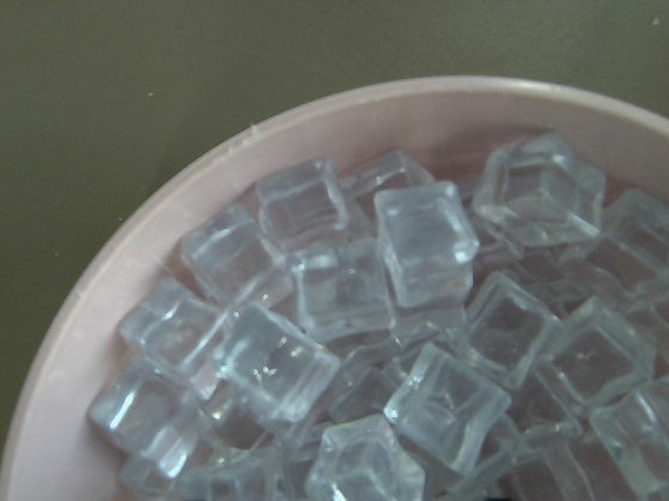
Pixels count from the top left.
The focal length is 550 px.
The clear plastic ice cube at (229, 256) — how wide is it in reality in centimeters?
About 2.2 cm.
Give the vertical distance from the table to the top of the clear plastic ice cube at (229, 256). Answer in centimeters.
About 7.6 cm.
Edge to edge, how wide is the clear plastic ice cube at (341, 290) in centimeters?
About 2.4 cm.
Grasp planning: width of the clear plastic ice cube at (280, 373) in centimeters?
About 2.9 cm.
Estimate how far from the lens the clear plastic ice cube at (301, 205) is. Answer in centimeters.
About 14.7 cm.
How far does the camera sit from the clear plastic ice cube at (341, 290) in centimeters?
About 14.7 cm.
